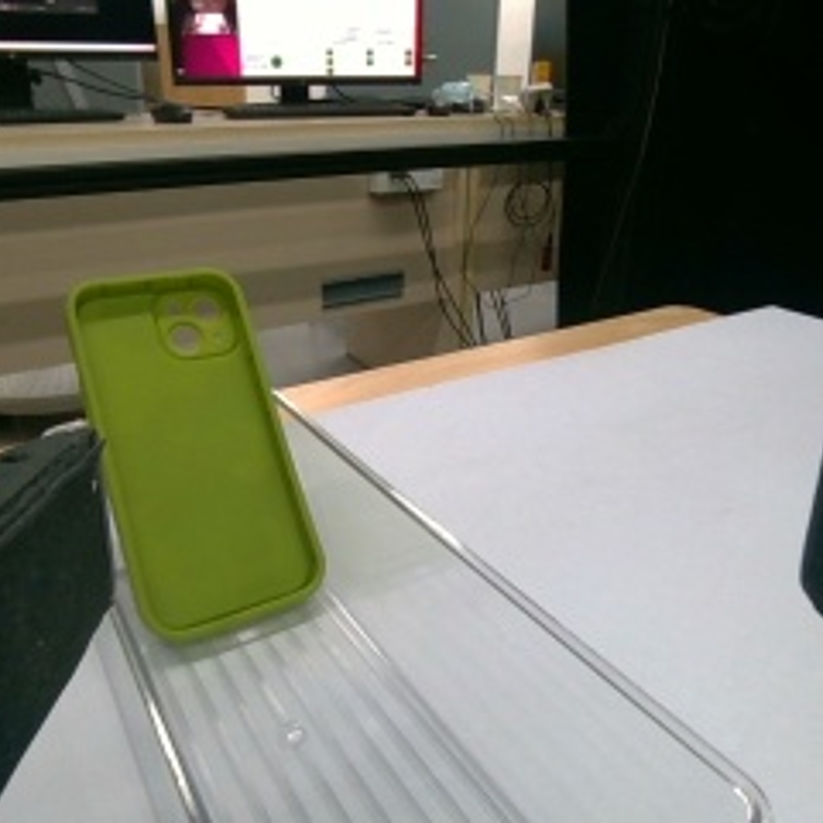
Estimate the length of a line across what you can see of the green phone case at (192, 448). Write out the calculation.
True span ~ 15.2 cm
Opposite edges: (144, 279), (242, 622)
Apparent span = sqrt((242 - 144)**2 + (622 - 279)**2) = 357 px
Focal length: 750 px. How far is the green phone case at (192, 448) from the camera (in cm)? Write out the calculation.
Distance from the camera = focal length * true span / apparent span = 750 * 15.2 / 357 = 31.9 cm
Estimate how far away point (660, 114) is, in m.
1.451
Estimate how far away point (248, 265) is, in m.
1.552
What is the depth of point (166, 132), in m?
1.355
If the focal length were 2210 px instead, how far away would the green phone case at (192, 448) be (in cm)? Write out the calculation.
Distance from the camera = focal length * true span / apparent span = 2210 * 15.2 / 357 = 94.1 cm
